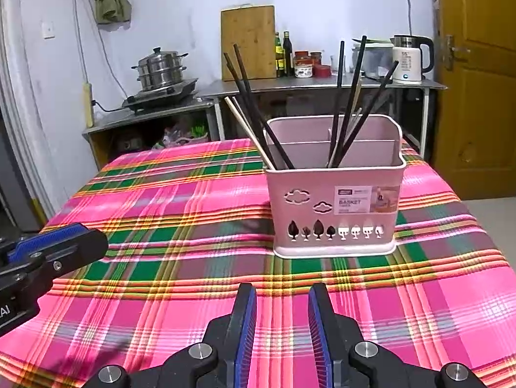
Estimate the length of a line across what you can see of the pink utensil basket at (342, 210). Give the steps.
True size ≈ 14.0 cm
Edges: (268, 189), (402, 183)
Apparent size = √((402 - 268)² + (189 - 183)²) = 134 px
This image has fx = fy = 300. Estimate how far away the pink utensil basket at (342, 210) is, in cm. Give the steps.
Depth = focal length × true size / apparent size = 300 × 14.0 / 134 = 31.3 cm
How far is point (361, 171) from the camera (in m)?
0.29
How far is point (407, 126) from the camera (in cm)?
160.9
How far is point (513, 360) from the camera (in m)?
0.19
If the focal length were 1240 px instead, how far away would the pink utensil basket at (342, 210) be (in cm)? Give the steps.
Depth = focal length × true size / apparent size = 1240 × 14.0 / 134 = 129.6 cm
